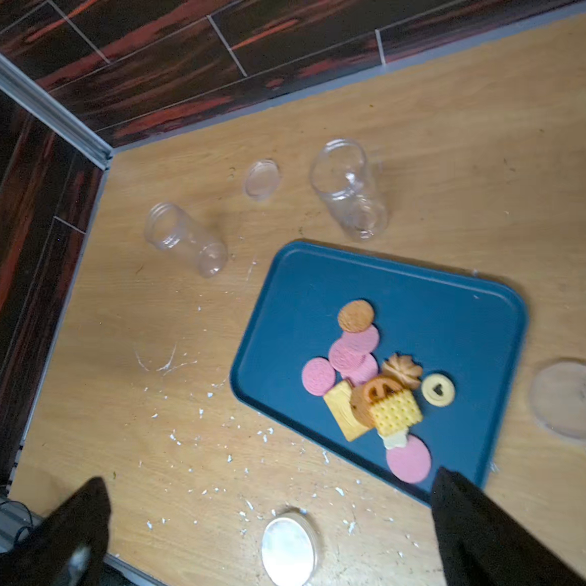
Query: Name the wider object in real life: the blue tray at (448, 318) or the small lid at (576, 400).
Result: The blue tray.
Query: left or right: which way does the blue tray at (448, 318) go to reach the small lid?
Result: Right.
